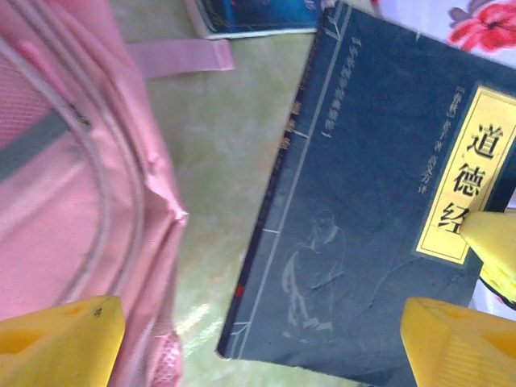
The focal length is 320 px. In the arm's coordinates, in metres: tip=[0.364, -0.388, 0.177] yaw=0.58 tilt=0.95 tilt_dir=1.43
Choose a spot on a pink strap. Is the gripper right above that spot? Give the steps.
Pink strap: at (164, 58)
Spot straight below the gripper: (141, 268)
Offset right in the image ≈ 0.030 m
Offset up in the image ≈ 0.156 m
Image right, in the arm's axes = (cos(yaw), sin(yaw)) = (cos(0.58), sin(0.58)) = (0.836, 0.548)
Image up, in the arm's axes = (-sin(yaw), cos(yaw)) = (-0.548, 0.836)
Move = offset right × image right + offset up × image up = 0.030 × (0.836, 0.548) + 0.156 × (-0.548, 0.836) = (-0.060, 0.147) m
New position = tip + move = (0.364, -0.388) + (-0.060, 0.147) = (0.304, -0.241) m
Distance to move = √((-0.060)² + 0.147²) = 0.159 m
Lined up (within 0.02 m)? 0.159 ≥ 0.02, so no
